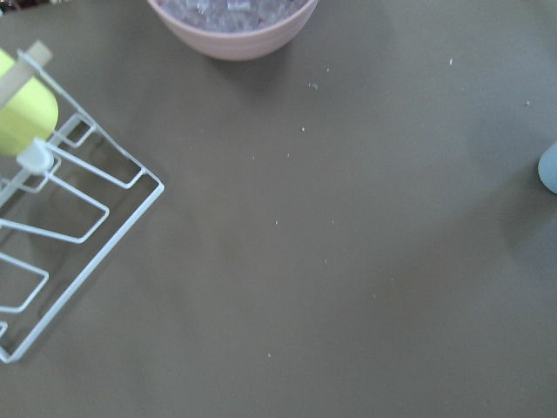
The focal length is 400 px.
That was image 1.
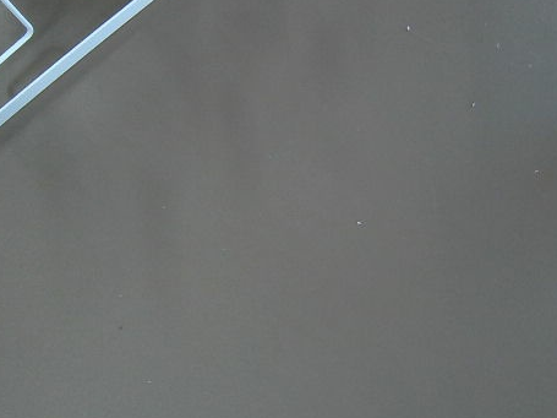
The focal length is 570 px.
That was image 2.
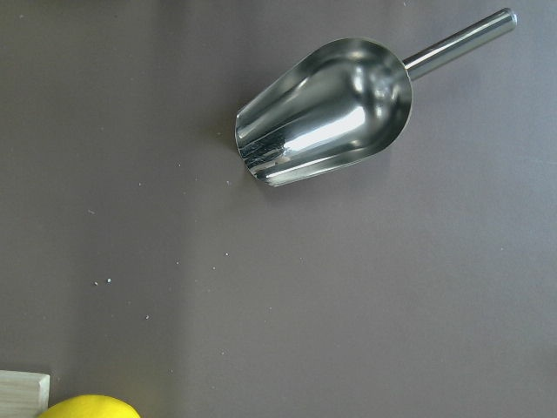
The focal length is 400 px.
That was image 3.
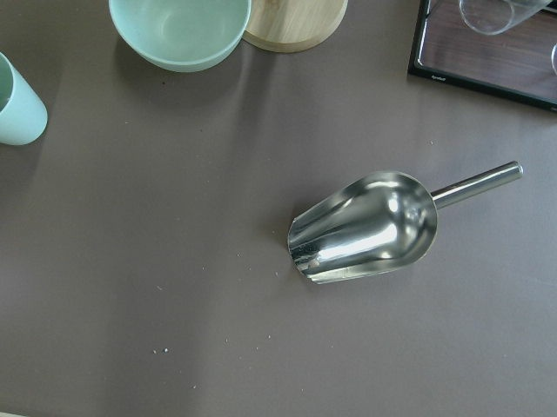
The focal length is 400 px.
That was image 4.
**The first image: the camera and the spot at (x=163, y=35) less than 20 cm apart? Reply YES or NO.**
NO

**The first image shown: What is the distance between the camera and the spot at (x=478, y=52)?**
It's 48.4 cm away.

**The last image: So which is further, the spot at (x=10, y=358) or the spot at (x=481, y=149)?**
The spot at (x=481, y=149) is more distant.

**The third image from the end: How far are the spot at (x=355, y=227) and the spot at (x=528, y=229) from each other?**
About 11.4 cm.

